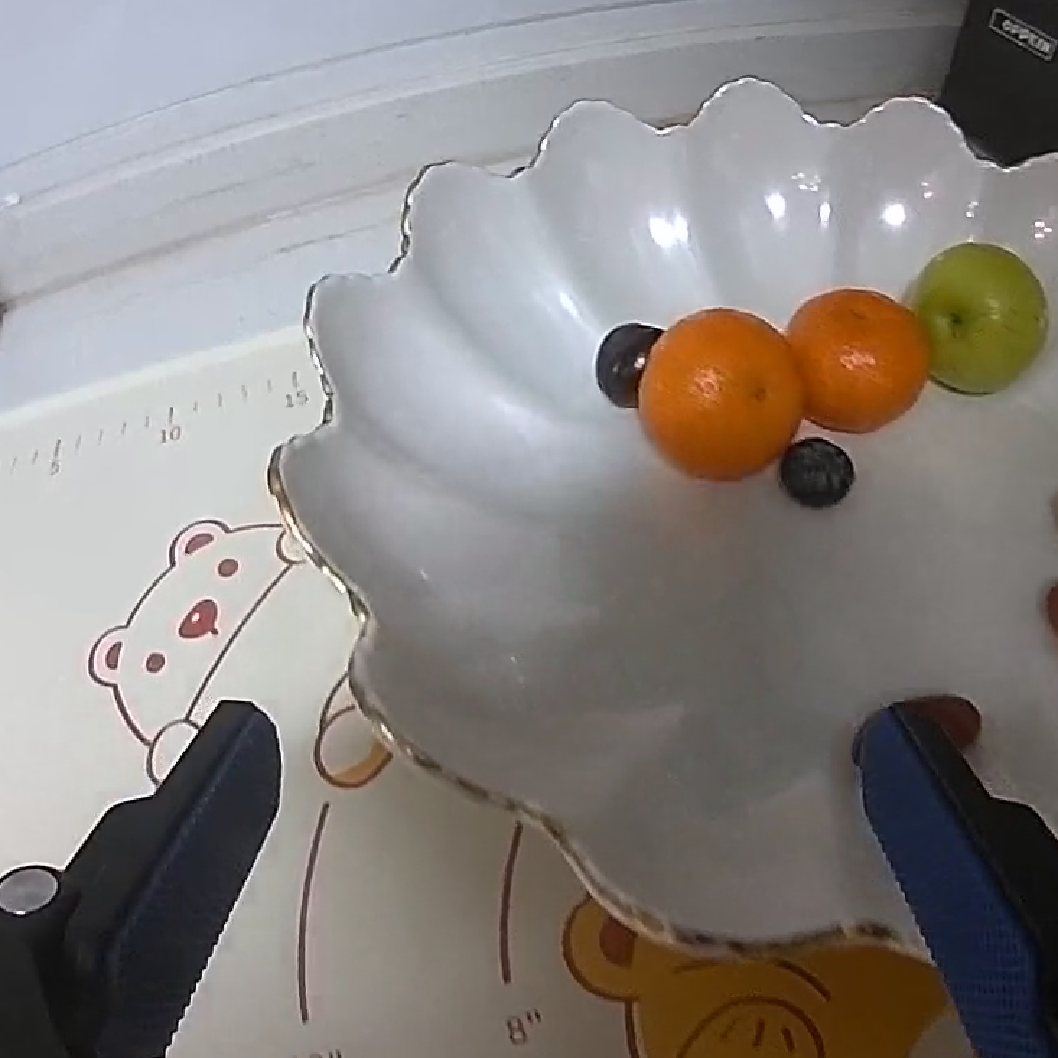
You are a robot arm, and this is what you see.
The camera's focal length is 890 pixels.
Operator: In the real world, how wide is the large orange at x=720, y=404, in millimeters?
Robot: 45
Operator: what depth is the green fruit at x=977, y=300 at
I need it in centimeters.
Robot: 25
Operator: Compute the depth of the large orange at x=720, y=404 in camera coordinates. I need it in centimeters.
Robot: 23
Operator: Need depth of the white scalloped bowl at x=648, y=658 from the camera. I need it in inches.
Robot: 9
